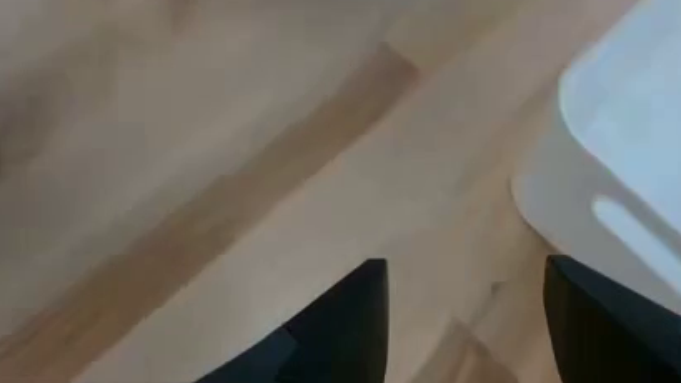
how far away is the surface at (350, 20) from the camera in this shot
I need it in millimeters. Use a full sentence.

Seen from the camera, the surface at (350, 20) lies at a depth of 316 mm.

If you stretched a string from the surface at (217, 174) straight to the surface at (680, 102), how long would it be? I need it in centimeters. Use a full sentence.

The Euclidean distance from the surface at (217, 174) to the surface at (680, 102) measures 26.6 cm.

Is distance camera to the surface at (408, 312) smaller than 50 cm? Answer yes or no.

Yes.

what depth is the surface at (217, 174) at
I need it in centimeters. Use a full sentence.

The distance from the camera to the surface at (217, 174) is 27.1 cm.

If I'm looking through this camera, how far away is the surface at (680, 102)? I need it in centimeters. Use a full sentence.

Relative to the camera, the surface at (680, 102) sits at a depth of 29.6 cm.

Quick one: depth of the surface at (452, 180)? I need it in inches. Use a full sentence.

Relative to the camera, the surface at (452, 180) sits at a depth of 10.9 in.

